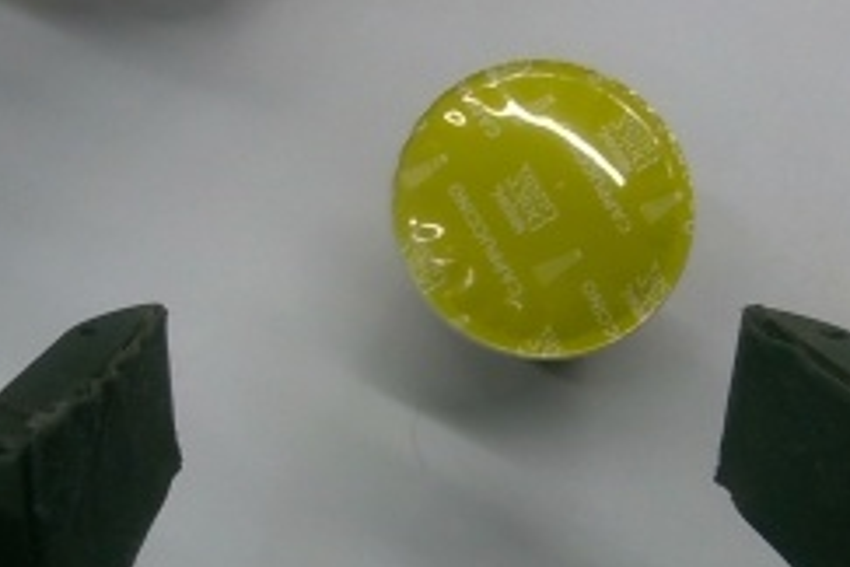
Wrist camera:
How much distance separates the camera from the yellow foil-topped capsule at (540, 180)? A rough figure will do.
13 centimetres
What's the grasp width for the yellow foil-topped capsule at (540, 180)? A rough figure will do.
5 centimetres
